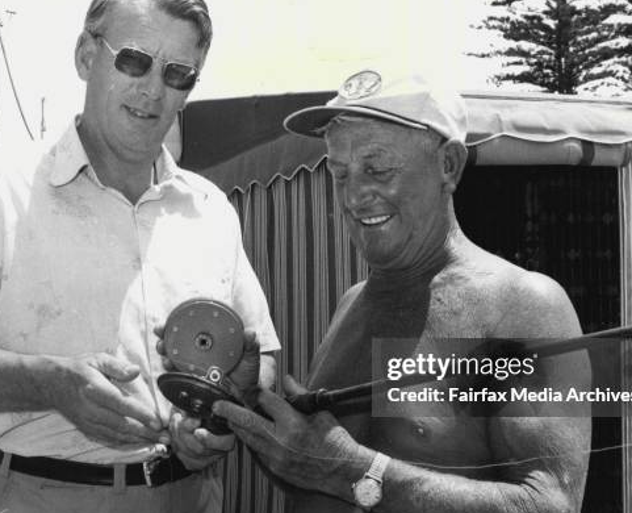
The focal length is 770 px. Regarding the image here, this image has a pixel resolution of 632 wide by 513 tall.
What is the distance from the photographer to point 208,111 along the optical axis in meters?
3.02

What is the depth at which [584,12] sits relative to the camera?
3.12 metres

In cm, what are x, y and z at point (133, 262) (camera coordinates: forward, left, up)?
(160, 38, -1)

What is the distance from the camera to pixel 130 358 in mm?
1577

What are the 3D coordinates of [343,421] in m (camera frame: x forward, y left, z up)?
(1.32, -0.05, -0.28)

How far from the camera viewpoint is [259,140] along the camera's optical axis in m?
3.12

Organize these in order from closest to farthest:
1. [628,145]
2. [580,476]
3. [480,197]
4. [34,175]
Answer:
[580,476] < [34,175] < [628,145] < [480,197]

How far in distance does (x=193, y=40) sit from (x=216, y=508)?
1043mm

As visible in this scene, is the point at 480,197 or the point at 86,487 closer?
the point at 86,487

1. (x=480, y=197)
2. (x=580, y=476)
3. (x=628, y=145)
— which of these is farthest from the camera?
(x=480, y=197)

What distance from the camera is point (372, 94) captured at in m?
1.34

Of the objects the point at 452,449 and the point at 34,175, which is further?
the point at 34,175

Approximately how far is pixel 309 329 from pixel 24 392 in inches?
67.5

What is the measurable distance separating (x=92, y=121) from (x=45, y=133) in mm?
113

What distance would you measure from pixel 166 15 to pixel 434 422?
924 mm

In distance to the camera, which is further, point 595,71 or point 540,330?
point 595,71

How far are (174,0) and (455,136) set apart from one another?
2.01 feet

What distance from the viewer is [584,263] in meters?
3.28

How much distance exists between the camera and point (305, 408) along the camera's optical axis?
1253 millimetres

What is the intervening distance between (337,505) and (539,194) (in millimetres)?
2365

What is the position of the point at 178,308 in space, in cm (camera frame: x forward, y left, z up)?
(136, 24, -9)

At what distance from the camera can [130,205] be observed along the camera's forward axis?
5.35 ft

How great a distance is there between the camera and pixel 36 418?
1.56m
